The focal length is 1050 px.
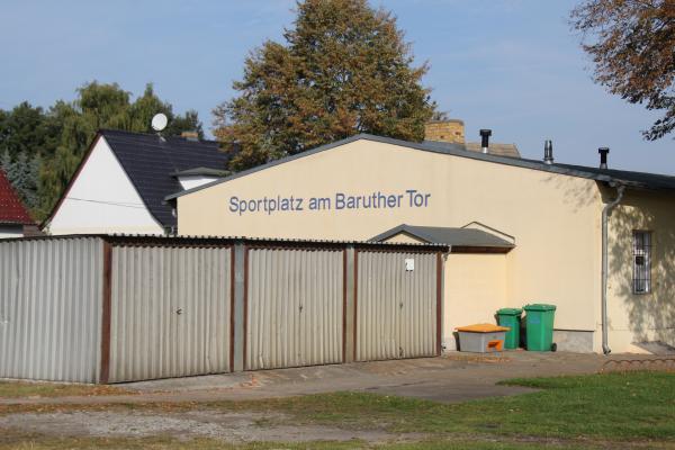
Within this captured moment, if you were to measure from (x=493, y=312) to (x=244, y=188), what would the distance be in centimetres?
926

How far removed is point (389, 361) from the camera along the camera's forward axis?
2073cm

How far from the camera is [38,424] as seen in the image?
1202 cm

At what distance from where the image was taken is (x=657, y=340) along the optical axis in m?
25.5

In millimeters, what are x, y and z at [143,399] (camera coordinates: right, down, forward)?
(-2731, 2462, 14734)

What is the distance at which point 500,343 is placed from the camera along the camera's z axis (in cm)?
2344

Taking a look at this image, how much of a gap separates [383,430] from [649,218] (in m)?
15.5

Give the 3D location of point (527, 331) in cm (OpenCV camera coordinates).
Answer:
(435, 244, 2405)

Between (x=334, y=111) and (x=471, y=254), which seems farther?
(x=334, y=111)

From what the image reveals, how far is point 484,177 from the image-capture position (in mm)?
25406

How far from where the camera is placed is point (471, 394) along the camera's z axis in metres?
15.8

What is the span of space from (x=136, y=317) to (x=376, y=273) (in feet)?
18.7

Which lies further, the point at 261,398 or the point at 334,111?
the point at 334,111

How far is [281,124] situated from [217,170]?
14.7 ft

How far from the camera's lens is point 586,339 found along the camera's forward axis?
2377 centimetres

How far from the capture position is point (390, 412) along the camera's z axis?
13.7 meters

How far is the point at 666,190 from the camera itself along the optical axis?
1013 inches

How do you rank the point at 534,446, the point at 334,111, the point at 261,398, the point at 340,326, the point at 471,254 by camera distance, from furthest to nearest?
1. the point at 334,111
2. the point at 471,254
3. the point at 340,326
4. the point at 261,398
5. the point at 534,446

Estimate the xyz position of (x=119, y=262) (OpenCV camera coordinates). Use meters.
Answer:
(-3.40, 0.59, 16.38)

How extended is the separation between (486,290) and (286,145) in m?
21.4

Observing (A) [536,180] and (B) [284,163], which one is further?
(B) [284,163]

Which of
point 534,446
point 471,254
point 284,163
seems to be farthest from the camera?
point 284,163

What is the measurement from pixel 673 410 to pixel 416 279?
8637 mm
